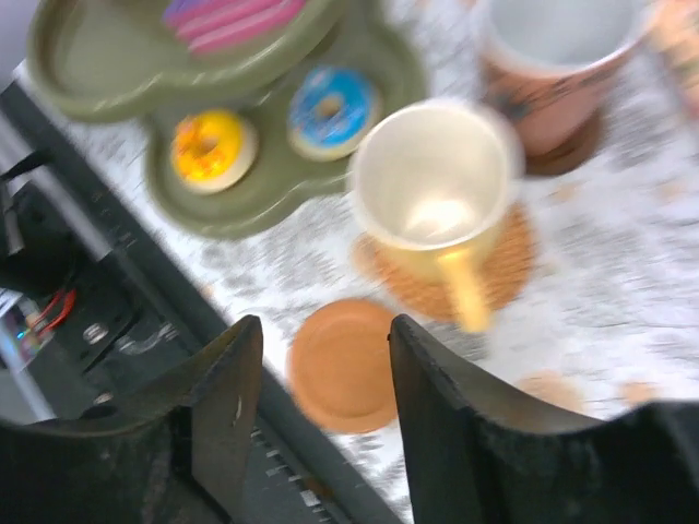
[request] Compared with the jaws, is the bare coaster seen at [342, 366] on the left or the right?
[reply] right
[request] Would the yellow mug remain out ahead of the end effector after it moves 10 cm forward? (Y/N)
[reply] Y.
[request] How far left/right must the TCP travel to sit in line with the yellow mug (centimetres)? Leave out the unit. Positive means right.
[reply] 7.0
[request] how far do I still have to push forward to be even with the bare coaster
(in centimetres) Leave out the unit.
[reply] 7.4
